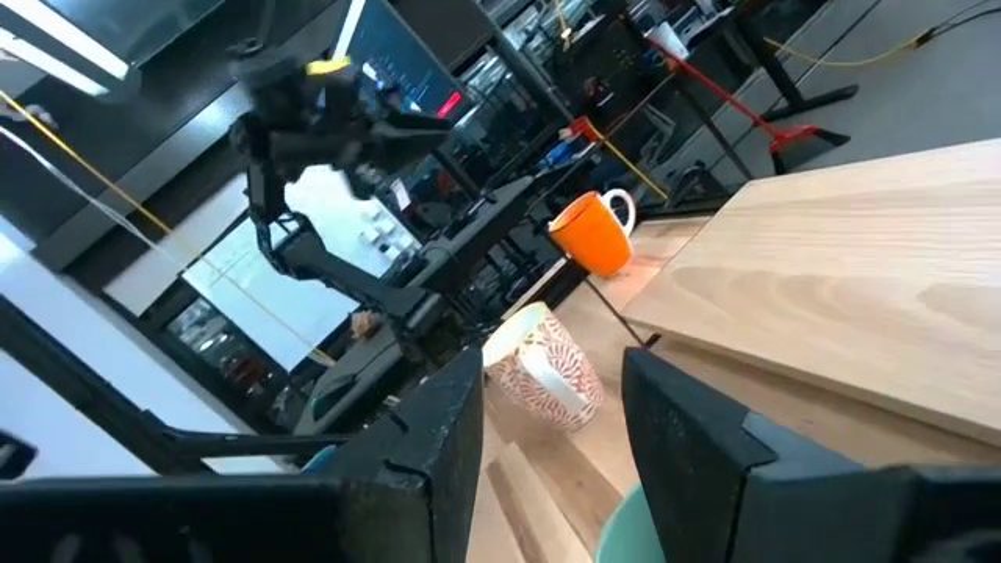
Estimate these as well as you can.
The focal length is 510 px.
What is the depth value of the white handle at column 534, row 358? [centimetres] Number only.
44
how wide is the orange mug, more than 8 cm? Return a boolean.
true
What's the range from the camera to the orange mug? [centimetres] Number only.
69
